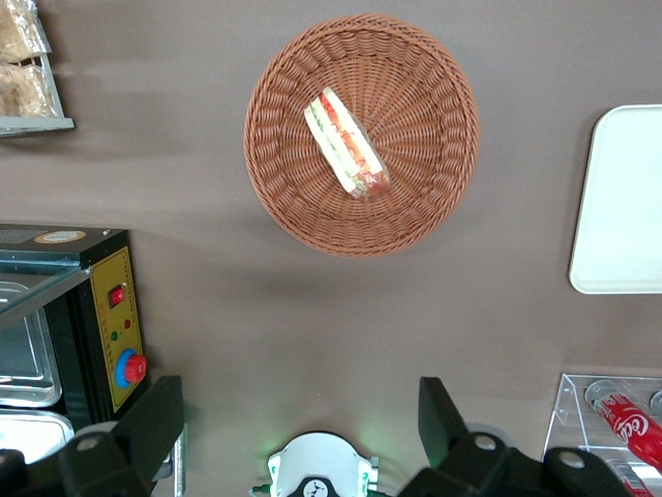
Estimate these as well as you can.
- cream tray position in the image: (622,197)
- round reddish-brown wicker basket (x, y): (415,92)
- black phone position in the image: Not visible
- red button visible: True
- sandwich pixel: (347,144)
